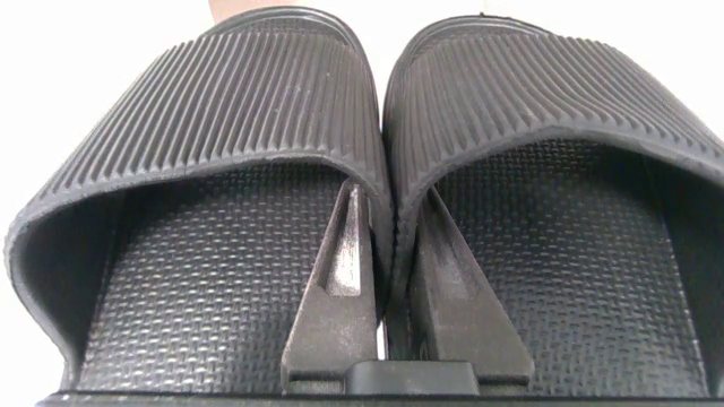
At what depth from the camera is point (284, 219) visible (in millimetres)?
123

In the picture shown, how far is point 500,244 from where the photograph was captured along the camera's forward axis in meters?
0.125

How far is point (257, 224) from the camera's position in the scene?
0.125m

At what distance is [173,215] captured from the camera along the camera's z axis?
11.8cm

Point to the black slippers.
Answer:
(226, 124)

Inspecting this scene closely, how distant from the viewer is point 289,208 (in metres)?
0.125

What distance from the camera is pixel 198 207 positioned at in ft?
0.417

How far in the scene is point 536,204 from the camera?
0.132 m
